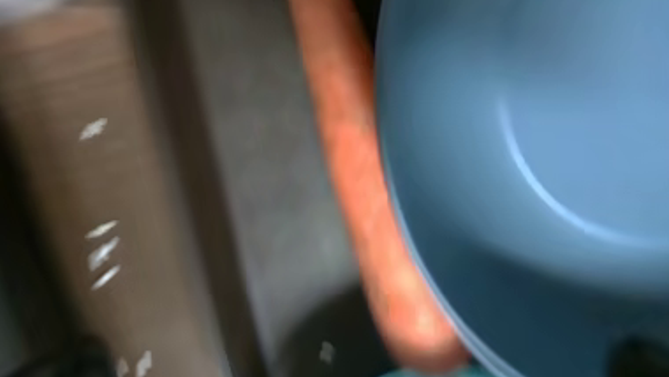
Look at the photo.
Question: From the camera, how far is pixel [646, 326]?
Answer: 0.184 m.

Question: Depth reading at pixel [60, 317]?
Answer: 0.199 m.

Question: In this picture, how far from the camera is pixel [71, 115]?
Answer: 0.183 m.

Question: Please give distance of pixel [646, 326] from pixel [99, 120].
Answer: 0.189 m.

